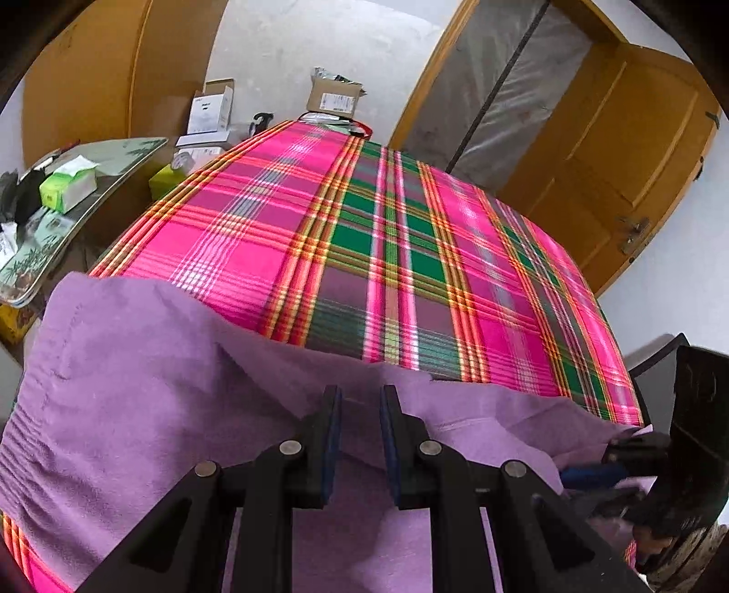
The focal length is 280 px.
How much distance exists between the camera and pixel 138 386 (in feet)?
0.282

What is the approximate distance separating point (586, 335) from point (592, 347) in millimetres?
22

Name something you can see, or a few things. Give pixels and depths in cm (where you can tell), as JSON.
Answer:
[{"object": "purple fleece garment", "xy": [137, 366], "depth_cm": 8.9}, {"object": "wooden door", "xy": [616, 137]}, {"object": "tissue pack", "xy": [69, 187]}, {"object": "glass side table", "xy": [115, 154]}]

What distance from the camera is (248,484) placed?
6.0 centimetres

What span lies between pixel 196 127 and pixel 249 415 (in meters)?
1.310

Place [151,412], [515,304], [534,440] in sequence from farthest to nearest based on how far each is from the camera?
[515,304] > [534,440] > [151,412]

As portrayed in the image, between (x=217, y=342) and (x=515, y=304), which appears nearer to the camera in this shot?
(x=217, y=342)

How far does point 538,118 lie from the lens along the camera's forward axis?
3.584 ft

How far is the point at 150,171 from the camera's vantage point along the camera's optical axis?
72.7cm

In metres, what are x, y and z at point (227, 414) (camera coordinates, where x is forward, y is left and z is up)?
(0.105, 0.057, -0.040)

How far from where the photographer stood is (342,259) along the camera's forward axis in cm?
22.4

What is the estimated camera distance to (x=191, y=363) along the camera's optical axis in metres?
0.104

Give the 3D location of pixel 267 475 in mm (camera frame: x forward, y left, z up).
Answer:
(64, 25, -42)

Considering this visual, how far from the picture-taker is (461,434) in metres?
0.132

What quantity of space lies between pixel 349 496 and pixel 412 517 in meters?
0.032

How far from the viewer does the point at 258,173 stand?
271mm

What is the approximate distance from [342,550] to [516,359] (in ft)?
0.707

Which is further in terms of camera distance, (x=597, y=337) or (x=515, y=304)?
(x=597, y=337)
